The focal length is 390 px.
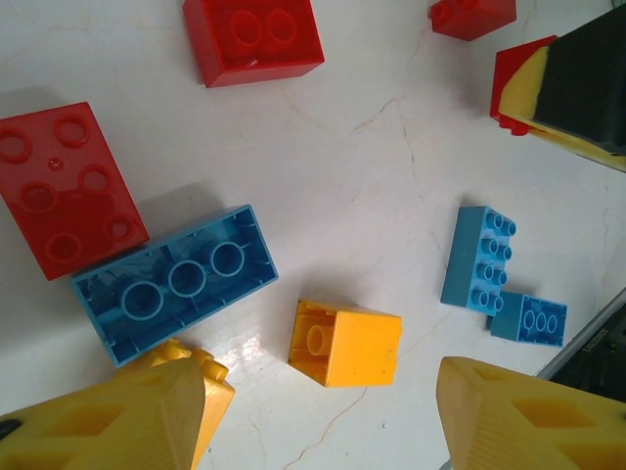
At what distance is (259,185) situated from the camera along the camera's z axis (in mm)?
172

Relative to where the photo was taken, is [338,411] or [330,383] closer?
[330,383]

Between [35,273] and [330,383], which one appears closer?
[35,273]

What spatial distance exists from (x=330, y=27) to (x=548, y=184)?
0.744ft

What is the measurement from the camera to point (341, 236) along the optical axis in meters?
0.20

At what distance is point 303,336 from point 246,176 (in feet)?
0.25

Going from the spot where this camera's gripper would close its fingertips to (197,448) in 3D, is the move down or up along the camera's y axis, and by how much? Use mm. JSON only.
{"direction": "down", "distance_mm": 36}

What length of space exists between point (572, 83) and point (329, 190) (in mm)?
119

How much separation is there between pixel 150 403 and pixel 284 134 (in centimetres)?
13.4

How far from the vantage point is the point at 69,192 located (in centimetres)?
11.7

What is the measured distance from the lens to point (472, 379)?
7.7 centimetres

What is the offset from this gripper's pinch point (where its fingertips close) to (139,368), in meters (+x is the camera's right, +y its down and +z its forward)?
(-0.058, 0.009, 0.031)

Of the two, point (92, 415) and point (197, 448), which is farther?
point (197, 448)

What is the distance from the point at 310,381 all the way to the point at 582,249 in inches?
11.71

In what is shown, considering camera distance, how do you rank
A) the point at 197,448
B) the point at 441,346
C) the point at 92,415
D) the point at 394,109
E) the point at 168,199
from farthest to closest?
the point at 441,346, the point at 394,109, the point at 168,199, the point at 197,448, the point at 92,415

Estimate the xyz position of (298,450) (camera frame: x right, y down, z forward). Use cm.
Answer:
(-0.7, 10.5, 18.6)

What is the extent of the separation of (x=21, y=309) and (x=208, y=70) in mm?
107

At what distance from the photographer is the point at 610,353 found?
35.1 cm

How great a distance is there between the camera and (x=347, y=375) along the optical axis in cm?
16.2

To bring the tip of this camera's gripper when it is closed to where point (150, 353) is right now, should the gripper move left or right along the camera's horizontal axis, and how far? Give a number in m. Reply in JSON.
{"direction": "left", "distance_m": 0.055}

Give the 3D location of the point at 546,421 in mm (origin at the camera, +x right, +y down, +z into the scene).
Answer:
(44, 35, 71)

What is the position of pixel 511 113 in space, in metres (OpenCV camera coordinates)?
(0.101, -0.062, 0.195)

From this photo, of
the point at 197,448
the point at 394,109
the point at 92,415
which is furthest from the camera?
the point at 394,109

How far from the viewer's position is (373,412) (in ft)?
0.69

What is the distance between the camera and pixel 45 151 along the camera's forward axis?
4.46 inches

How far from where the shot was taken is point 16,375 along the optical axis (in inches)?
4.95

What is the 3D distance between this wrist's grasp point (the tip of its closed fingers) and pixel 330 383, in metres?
0.07
